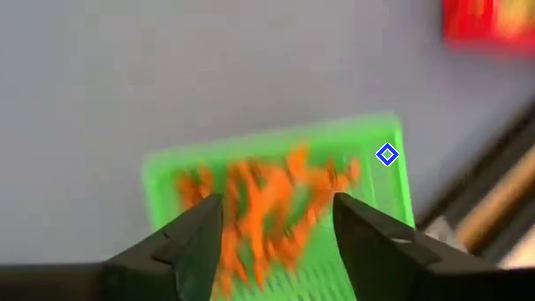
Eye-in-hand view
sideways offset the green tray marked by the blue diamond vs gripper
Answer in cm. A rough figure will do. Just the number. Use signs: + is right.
+7
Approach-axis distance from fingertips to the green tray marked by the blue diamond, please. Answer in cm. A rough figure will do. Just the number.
7
